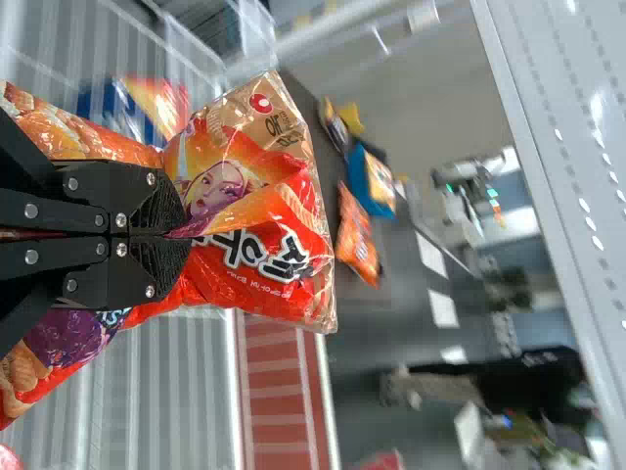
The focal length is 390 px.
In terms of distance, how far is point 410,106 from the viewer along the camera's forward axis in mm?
1697

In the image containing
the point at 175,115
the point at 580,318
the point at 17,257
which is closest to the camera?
the point at 17,257

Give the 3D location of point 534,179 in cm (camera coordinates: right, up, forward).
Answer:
(18.2, 4.5, 32.1)

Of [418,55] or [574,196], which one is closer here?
[574,196]

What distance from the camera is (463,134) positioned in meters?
1.843

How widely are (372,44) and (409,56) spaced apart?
168 millimetres

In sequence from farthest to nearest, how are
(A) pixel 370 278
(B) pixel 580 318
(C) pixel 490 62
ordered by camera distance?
(A) pixel 370 278
(C) pixel 490 62
(B) pixel 580 318

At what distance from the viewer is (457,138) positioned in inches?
73.62

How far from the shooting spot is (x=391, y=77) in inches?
64.25

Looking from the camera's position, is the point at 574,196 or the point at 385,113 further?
the point at 385,113

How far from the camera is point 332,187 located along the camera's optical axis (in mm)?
1311

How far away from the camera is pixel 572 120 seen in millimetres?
320

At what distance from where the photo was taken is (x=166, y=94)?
481 mm

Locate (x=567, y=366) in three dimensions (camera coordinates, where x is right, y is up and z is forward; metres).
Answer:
(1.657, -0.889, 2.526)

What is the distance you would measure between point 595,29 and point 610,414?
1.022 feet

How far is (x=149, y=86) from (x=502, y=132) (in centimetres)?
177.3

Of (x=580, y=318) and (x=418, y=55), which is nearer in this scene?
(x=580, y=318)

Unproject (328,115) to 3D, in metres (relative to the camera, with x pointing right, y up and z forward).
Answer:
(0.039, 0.423, 1.382)

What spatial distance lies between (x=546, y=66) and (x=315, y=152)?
38.03 inches

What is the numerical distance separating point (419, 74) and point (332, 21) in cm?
124.1

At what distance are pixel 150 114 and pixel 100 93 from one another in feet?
0.198

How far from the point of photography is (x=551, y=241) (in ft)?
0.994

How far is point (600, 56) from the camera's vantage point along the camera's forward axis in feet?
1.065
